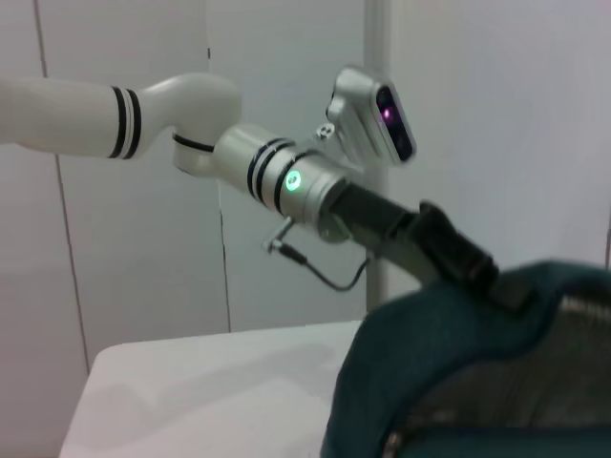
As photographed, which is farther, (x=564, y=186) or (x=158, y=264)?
(x=158, y=264)

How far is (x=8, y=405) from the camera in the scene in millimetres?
1641

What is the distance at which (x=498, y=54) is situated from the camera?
816 mm

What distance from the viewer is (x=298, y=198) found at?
0.432 m

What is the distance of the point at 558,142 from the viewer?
2.272 ft

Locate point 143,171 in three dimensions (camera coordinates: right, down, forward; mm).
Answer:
(-433, -155, 1495)

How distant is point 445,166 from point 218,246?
0.746 meters

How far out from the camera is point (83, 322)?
5.260 feet

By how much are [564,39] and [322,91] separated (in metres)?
0.805

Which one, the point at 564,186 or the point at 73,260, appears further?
the point at 73,260

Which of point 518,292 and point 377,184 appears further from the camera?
point 377,184

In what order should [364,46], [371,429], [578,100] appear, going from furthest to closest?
[364,46] > [578,100] > [371,429]

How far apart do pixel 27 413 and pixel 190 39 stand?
1134 mm

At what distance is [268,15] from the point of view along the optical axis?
1.383 m

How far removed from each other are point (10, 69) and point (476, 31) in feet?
3.653

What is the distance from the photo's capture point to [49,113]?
0.437 meters

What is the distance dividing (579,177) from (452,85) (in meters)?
0.372

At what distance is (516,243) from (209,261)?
0.959 metres

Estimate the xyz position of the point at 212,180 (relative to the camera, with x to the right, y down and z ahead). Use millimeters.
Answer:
(-260, -132, 1512)

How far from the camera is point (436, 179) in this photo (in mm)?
1072

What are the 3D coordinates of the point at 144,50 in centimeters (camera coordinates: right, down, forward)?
(-40.6, -44.0, 141.5)

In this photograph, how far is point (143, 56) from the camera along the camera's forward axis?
55.84 inches

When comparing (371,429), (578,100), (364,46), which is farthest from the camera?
(364,46)
